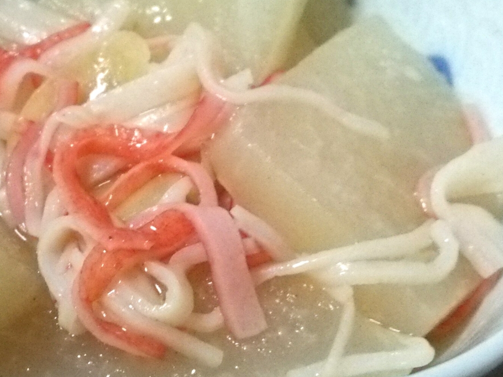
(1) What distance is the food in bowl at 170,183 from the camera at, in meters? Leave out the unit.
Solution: 0.213
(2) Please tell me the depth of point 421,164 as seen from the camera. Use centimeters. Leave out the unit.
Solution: 22.0
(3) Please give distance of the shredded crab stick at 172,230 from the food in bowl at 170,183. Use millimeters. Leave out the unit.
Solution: 11
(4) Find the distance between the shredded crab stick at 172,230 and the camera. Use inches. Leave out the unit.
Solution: 8.1
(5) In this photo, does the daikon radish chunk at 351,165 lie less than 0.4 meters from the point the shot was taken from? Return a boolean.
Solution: true
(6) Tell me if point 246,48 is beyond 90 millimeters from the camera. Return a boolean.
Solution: true
